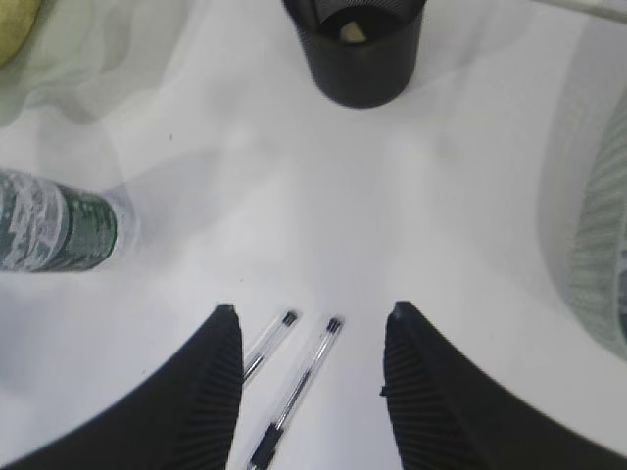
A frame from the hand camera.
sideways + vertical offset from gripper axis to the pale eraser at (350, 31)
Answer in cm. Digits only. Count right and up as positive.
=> (+3.5, +5.1)
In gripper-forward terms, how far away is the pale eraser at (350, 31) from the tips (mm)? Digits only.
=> 278
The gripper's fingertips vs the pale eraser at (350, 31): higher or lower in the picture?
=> lower
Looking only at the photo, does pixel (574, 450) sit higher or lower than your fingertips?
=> lower
